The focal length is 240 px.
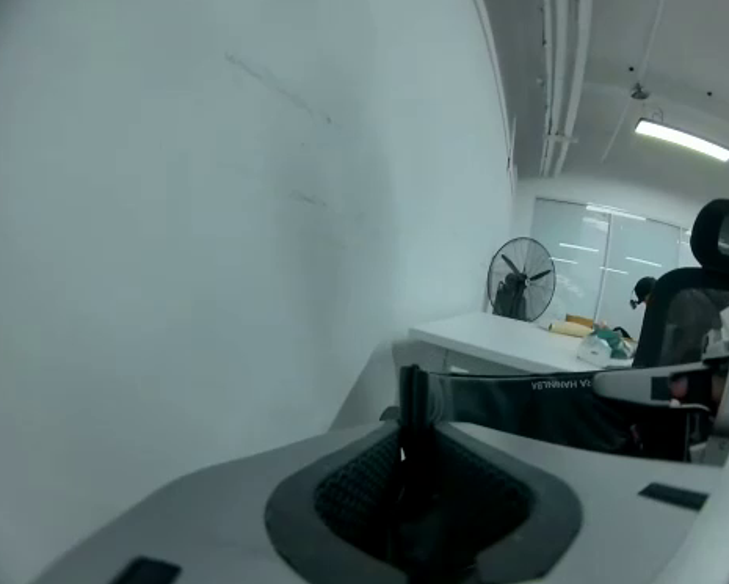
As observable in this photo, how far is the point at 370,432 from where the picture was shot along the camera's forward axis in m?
0.09

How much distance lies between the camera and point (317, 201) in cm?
32.7

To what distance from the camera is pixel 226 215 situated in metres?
0.24

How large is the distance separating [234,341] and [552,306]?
3.48 metres

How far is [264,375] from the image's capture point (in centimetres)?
30.5

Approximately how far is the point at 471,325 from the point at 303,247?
60.8cm

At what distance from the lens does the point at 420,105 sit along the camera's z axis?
0.48m

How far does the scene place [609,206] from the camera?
2.02 meters

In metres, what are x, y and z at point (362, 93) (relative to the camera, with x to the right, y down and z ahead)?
(-0.017, -0.331, 0.336)

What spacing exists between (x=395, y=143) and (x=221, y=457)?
60.0cm

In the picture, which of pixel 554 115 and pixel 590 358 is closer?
pixel 590 358

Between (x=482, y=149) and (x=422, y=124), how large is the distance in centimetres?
72.5

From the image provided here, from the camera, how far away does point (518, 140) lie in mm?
2668

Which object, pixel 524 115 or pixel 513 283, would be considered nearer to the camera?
pixel 513 283

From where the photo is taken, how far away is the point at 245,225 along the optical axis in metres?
0.26

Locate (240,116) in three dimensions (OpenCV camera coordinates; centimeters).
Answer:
(-13.8, -18.2, 21.5)

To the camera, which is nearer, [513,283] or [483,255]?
[483,255]

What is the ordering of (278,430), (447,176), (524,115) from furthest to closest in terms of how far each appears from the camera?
(524,115) → (447,176) → (278,430)

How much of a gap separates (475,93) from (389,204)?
866mm

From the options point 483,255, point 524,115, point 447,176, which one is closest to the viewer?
point 447,176

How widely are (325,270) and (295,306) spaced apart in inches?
2.84

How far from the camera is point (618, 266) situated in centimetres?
198.2

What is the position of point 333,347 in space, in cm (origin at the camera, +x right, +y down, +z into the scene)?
(-5.6, 9.6, 41.1)
